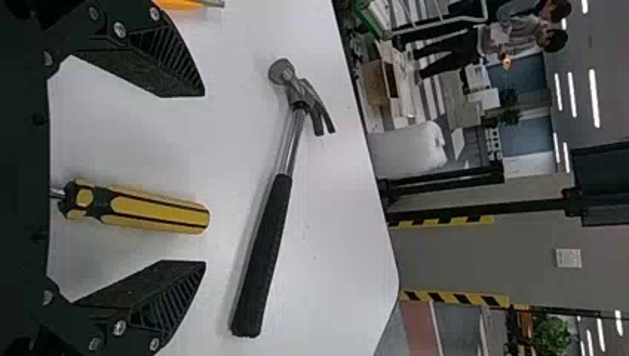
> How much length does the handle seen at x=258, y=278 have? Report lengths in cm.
13.2
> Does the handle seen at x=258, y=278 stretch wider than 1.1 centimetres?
yes
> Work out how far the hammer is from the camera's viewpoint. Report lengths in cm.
33.1
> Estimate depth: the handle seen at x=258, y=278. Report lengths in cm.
24.9
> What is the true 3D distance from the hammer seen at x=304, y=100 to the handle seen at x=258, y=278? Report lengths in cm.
18.0
